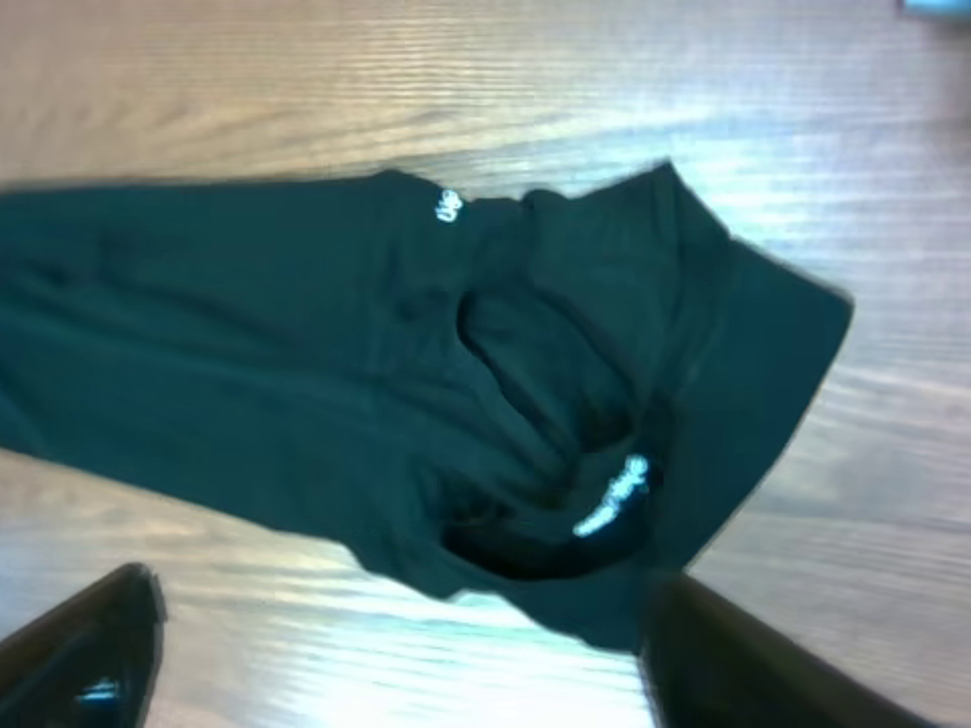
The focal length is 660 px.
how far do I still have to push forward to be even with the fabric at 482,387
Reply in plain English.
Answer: About 10.4 inches along the axis.
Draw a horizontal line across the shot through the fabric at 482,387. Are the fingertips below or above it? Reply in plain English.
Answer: The fingertips appear below the fabric at 482,387 in the shot.
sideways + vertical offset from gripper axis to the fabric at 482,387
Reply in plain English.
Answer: Move the gripper 1.8 inches to the right and 3.9 inches down.
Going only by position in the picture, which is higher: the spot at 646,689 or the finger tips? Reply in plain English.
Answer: The finger tips are higher in the picture.
